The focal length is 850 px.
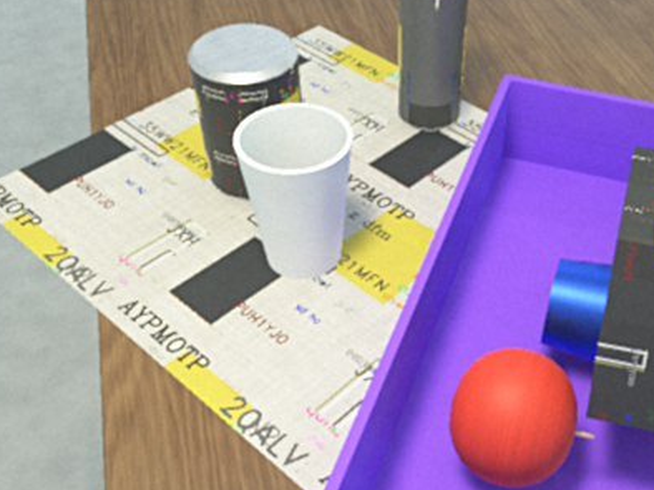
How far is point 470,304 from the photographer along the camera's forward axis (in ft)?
1.829

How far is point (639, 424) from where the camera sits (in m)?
0.408

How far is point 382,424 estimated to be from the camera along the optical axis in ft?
1.478

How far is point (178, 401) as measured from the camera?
1.711 ft

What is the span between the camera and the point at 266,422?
1.657 feet

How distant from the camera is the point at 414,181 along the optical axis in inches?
25.87

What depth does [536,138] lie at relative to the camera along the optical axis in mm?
646

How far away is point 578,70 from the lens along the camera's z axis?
0.765 m

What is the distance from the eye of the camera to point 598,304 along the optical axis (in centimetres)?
46.8
